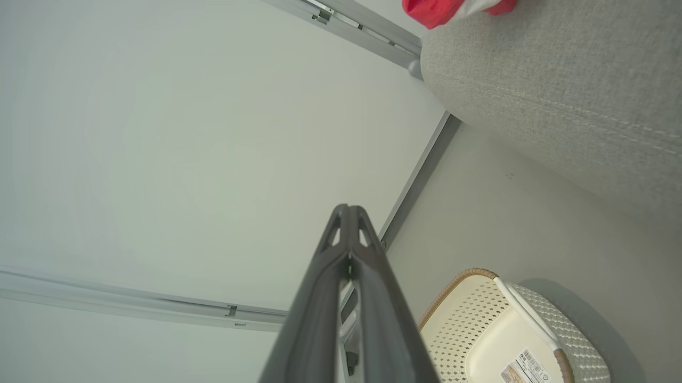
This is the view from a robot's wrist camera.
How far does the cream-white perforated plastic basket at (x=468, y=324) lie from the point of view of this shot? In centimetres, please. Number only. 49.9
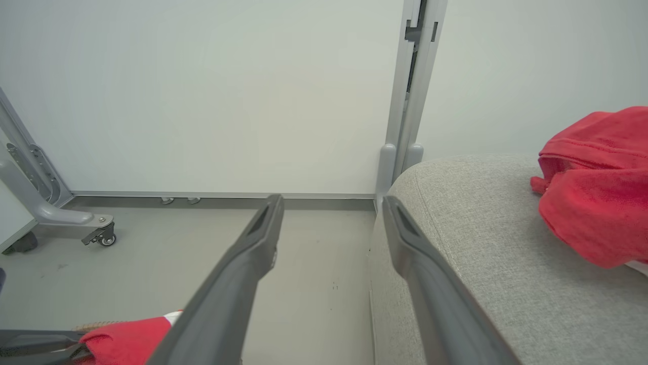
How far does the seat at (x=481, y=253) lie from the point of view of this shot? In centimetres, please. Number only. 21.5
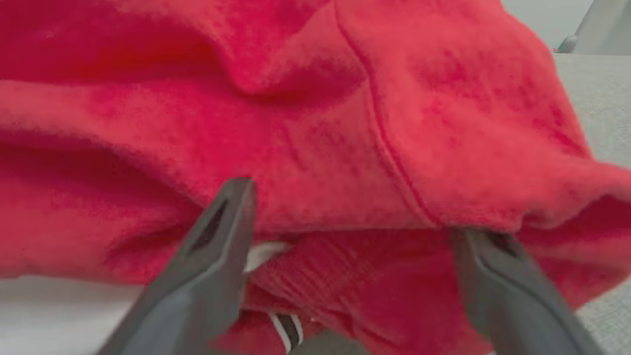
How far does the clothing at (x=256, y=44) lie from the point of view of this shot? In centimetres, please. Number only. 11.7
